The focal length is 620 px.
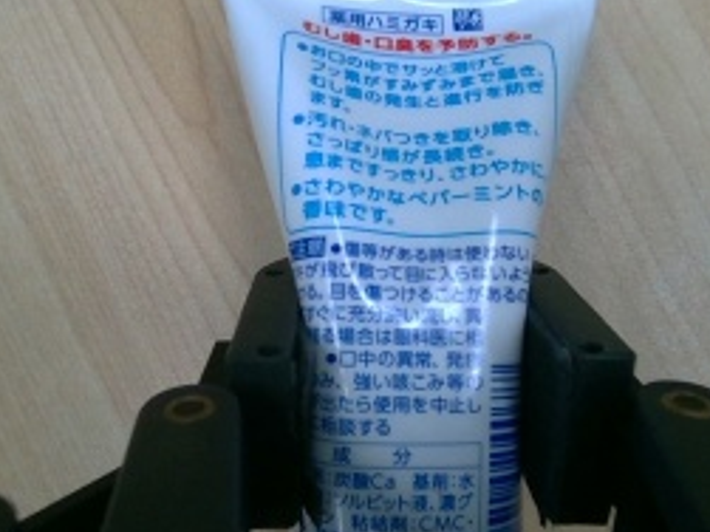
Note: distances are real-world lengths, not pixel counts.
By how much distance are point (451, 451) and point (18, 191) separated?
0.305 ft

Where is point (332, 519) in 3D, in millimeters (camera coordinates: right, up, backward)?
(-3, -33, -80)

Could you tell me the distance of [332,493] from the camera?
8.0 centimetres

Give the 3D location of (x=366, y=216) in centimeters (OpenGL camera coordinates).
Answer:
(0.1, 0.6, -7.7)

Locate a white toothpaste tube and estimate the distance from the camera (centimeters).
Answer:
[417,120], 7.7 centimeters

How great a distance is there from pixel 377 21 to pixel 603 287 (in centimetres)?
6.7

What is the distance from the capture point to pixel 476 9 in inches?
2.97

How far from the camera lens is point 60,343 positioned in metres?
0.12

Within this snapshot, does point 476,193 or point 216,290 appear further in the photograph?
point 216,290

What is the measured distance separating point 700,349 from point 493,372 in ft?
0.19

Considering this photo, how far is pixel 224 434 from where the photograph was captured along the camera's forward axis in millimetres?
65

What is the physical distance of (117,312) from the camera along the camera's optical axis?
11.6 cm

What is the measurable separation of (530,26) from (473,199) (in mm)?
22

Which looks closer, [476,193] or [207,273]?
[476,193]

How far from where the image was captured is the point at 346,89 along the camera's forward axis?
77mm

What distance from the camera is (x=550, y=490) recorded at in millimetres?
77

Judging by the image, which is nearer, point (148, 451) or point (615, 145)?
point (148, 451)

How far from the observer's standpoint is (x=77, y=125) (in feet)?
0.38
